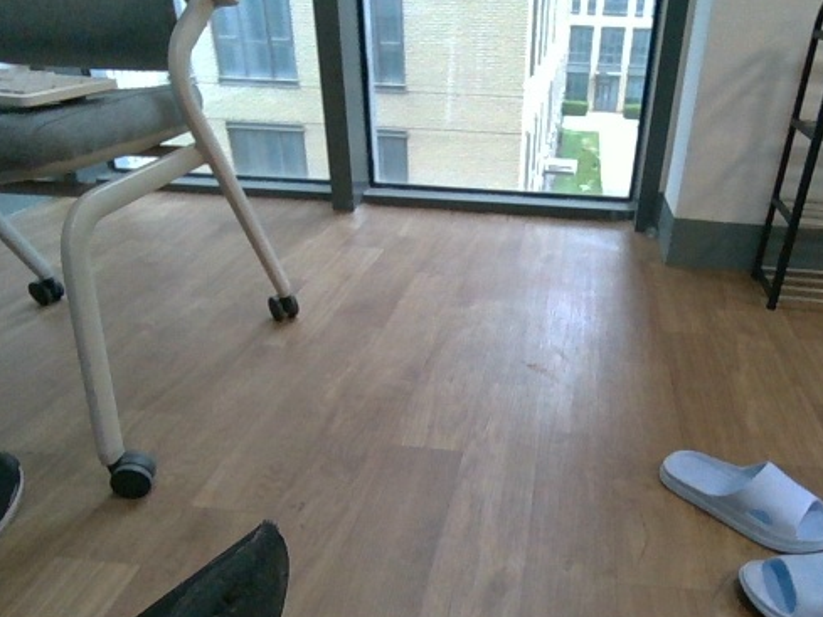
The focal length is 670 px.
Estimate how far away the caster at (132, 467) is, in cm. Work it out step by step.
Physical size ≈ 5.8 cm
Endpoints: (132, 451), (132, 498)
Size in the image = 498 − 451 = 47 px
Depth = focal length × physical size ÷ size in the image = 670 × 5.8 ÷ 47 = 82.7 cm
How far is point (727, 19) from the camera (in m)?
1.296
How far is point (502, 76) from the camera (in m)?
1.811
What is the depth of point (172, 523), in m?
0.795
